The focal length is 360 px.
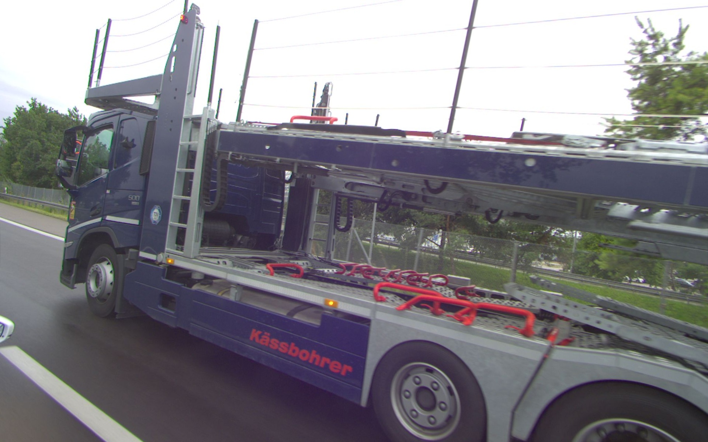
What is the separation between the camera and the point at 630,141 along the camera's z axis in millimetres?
1925

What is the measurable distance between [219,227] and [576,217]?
3746 mm

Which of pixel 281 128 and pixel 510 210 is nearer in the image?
pixel 281 128

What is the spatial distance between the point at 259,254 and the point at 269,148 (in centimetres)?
272

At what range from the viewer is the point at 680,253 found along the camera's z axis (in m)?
3.59

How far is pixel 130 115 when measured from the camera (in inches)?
179

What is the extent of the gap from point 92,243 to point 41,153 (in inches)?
1941

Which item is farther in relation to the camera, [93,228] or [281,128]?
[93,228]

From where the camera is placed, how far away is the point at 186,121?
596 centimetres

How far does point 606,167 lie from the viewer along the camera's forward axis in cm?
192

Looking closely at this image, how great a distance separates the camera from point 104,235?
470 centimetres

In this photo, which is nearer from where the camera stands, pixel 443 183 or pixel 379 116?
pixel 443 183

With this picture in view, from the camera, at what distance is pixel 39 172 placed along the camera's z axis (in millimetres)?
46132

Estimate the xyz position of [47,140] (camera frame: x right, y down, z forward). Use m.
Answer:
(-37.51, -10.61, 44.33)

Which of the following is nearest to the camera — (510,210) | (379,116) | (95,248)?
(379,116)

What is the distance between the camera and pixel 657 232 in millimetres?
3696

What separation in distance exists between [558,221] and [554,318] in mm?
1175

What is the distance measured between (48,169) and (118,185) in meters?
48.0

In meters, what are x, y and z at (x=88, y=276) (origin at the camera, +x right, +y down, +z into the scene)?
(-3.47, 0.57, 4.72)

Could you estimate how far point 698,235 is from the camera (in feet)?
11.6

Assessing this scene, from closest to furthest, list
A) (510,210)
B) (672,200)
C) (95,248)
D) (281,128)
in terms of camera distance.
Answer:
1. (672,200)
2. (281,128)
3. (510,210)
4. (95,248)

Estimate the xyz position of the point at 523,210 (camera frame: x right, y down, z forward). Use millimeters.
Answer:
(2039, -236, 4416)

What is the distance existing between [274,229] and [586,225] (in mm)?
3993
